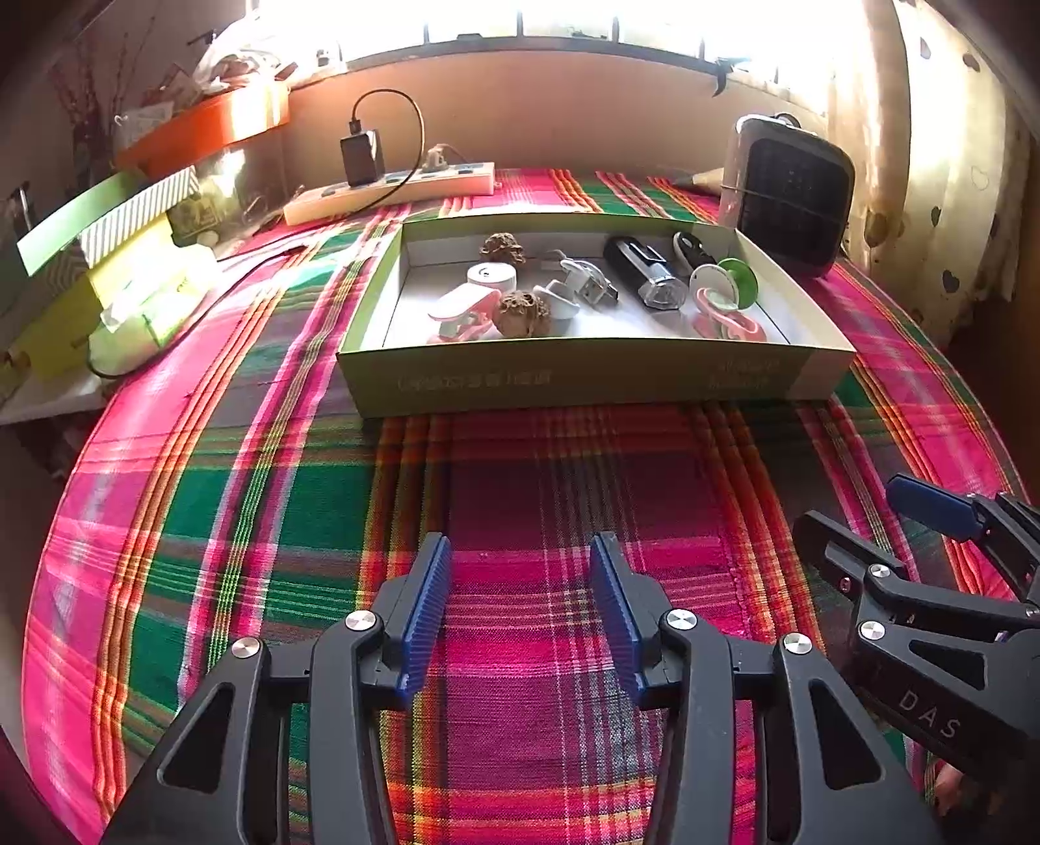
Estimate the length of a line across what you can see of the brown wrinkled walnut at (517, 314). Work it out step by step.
True size: about 2.7 cm
Edge pixels: (492, 317), (549, 312)
Size in the image = sqrt((549 - 492)^2 + (317 - 312)^2) = 57 px
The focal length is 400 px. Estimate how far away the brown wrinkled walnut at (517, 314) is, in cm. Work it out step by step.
Distance from the camera = focal length * true size / size in the image = 400 * 2.7 / 57 = 18.9 cm
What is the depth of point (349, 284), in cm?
24.6
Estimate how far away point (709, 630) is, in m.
0.071
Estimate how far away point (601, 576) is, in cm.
10.4
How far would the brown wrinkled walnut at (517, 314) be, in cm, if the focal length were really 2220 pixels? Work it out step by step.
Distance from the camera = focal length * true size / size in the image = 2220 * 2.7 / 57 = 105.2 cm
